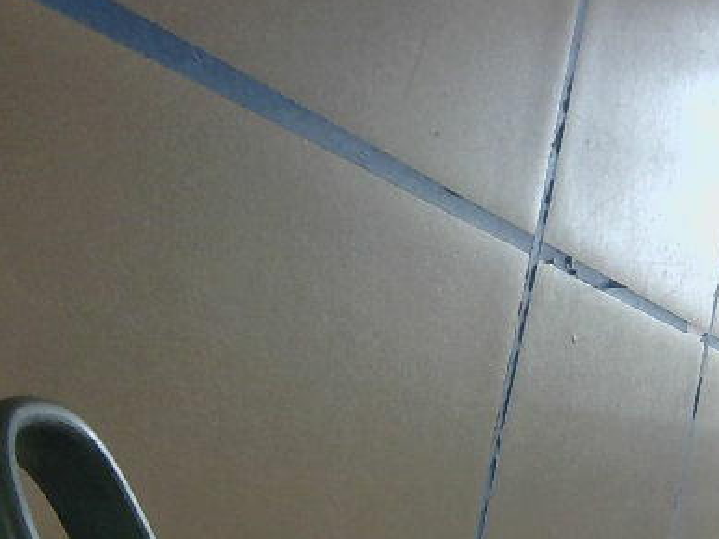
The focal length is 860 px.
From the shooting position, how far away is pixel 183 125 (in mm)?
263

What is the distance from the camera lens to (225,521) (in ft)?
0.969

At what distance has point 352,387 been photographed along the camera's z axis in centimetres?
34.8

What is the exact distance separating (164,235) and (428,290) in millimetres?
155

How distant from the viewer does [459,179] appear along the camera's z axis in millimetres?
398

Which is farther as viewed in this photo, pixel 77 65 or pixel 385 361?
pixel 385 361

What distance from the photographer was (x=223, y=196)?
280 mm

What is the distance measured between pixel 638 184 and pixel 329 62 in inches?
13.19

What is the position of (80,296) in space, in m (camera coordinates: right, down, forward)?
(-0.077, 0.008, 0.239)

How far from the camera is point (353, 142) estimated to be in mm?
331

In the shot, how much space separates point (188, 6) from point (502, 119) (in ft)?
0.664

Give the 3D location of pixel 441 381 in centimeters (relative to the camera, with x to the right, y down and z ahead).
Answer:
(3.9, 5.3, 40.5)

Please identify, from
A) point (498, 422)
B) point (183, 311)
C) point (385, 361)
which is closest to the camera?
point (183, 311)

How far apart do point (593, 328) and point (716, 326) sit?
296mm

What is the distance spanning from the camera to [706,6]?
0.653 meters

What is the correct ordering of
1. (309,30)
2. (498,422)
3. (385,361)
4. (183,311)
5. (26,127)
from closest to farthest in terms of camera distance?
(26,127) < (183,311) < (309,30) < (385,361) < (498,422)

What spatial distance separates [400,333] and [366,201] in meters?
0.064

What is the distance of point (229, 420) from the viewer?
0.959ft

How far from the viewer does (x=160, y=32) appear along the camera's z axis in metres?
0.253

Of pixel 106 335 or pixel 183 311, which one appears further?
pixel 183 311

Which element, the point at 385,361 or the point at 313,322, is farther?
the point at 385,361

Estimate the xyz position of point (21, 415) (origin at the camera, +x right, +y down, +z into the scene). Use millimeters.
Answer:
(-58, 25, 147)

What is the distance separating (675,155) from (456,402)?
32.2cm
